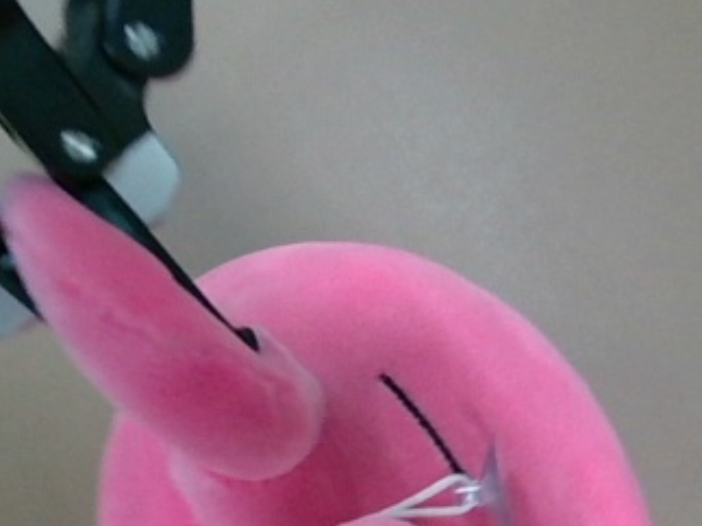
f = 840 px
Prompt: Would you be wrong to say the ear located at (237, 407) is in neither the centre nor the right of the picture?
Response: no

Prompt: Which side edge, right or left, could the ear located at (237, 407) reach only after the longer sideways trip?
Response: right

